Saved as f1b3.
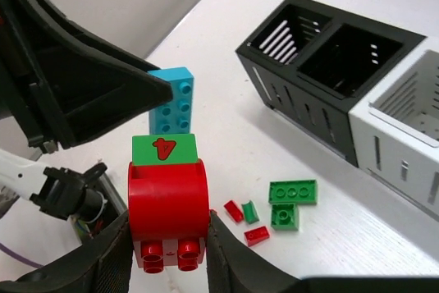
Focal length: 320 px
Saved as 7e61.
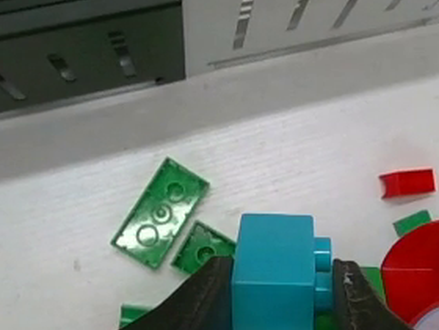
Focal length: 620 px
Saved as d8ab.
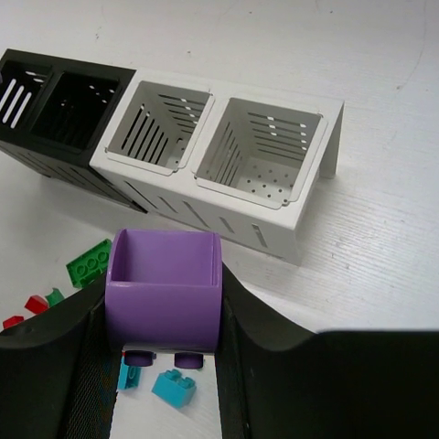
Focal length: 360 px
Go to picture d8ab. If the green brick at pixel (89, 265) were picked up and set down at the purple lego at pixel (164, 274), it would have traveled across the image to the right.
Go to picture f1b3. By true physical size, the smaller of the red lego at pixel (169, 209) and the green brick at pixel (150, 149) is the green brick.
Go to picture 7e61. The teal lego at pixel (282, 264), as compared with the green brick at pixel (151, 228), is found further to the right in the image.
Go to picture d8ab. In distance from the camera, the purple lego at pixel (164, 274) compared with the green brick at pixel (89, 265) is closer.
